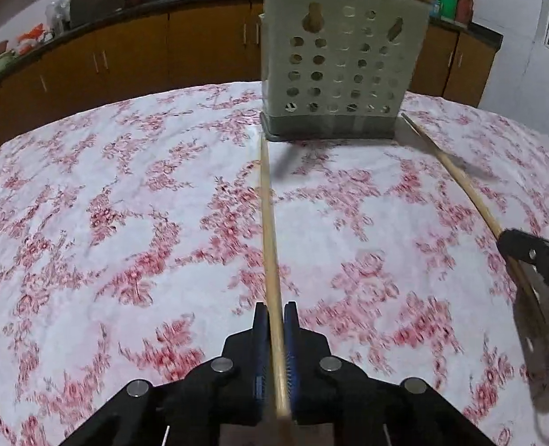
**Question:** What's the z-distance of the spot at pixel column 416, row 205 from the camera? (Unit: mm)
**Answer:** ~186 mm

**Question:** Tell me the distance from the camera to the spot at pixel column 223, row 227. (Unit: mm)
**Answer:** ~167 mm

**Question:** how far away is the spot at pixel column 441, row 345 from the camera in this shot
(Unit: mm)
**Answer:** ~117 mm

